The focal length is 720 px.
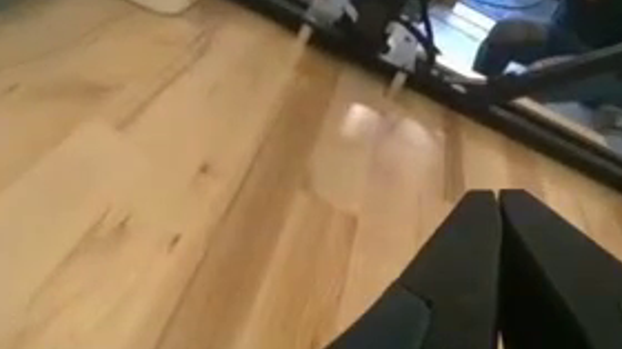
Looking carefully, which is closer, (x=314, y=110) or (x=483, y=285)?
(x=483, y=285)

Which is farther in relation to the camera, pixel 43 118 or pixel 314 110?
pixel 314 110

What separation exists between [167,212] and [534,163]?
0.443 metres

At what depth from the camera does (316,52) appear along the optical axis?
72.9cm

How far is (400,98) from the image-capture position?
2.359ft

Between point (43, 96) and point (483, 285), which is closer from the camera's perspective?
point (483, 285)

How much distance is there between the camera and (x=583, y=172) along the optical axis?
771 millimetres

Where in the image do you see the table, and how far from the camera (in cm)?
[236,181], 46.8 cm

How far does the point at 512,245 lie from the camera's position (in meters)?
0.089

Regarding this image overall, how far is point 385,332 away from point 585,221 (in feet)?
2.115

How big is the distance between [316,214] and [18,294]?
0.191 m

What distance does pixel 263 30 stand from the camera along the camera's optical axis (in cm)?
71.7

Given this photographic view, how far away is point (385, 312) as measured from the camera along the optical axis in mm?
71

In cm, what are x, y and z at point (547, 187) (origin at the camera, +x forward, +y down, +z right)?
(68.9, 1.4, 23.4)

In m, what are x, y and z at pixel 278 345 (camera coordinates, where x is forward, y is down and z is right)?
(0.362, 0.081, -0.013)

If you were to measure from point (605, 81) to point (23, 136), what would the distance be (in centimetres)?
157.5

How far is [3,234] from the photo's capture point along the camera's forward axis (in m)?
0.352

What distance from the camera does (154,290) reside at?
0.361 m
